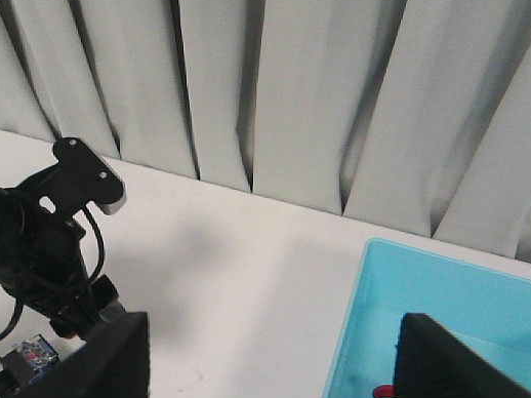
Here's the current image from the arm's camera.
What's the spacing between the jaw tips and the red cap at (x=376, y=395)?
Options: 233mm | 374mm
374mm

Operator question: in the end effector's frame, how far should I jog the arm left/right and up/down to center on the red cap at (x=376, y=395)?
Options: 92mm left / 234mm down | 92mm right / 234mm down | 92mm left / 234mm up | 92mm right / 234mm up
92mm right / 234mm down

